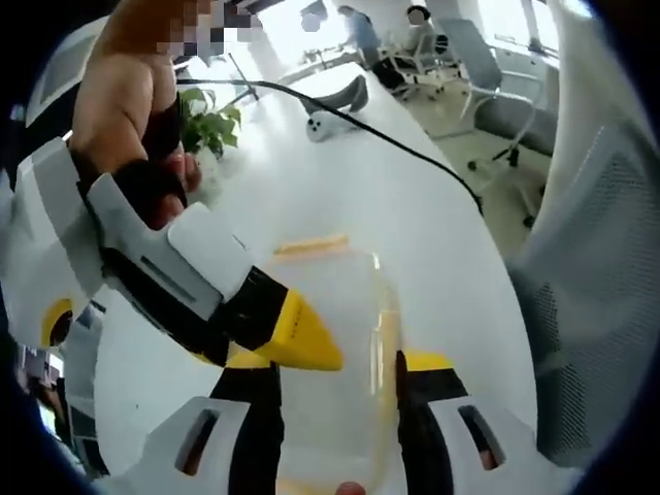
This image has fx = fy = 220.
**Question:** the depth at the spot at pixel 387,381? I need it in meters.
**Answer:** The spot at pixel 387,381 lies at roughly 0.153 meters from the camera.

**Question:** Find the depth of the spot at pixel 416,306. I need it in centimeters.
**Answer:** The depth of the spot at pixel 416,306 is 18.1 centimeters.

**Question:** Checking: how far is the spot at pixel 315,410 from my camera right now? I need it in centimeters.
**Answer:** Seen from the camera, the spot at pixel 315,410 lies at a depth of 15.4 centimeters.

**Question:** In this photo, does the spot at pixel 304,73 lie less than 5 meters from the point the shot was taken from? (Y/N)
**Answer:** Y.

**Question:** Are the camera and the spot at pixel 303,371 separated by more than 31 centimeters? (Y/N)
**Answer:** N.

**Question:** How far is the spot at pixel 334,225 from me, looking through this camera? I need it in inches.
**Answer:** Looking through the camera, the spot at pixel 334,225 is about 10.7 inches away.

